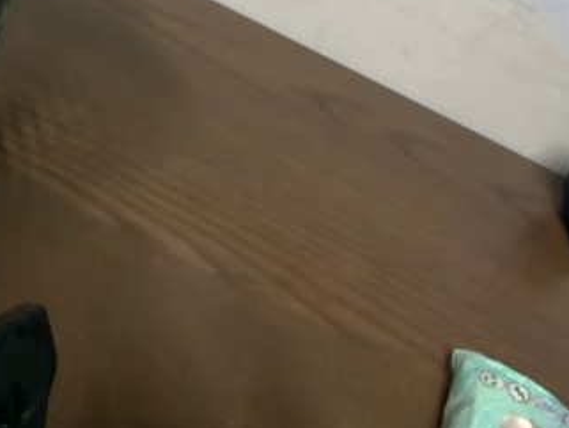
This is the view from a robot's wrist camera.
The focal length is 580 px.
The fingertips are 6.6 inches off the work surface.
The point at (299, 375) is 0.0 inches above the work surface.
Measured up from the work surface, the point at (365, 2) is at 2.7 inches.
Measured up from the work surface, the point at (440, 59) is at 2.0 inches.
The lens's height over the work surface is 9.5 inches.
